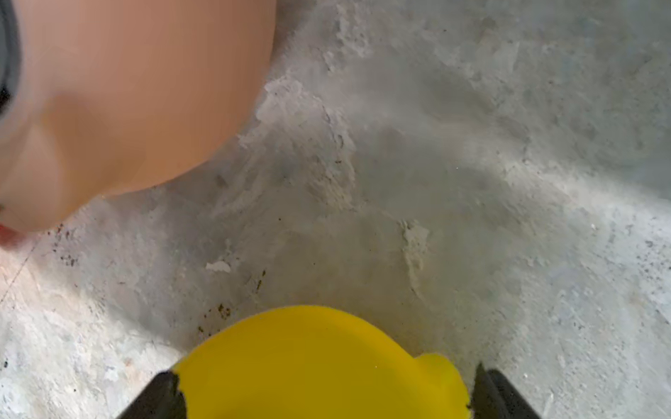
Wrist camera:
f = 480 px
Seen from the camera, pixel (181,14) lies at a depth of 97 mm.
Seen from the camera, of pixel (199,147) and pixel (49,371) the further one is pixel (49,371).
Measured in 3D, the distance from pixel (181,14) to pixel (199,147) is 39 mm.
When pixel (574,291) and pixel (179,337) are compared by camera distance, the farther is pixel (179,337).
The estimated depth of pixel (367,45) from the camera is 159 mm.
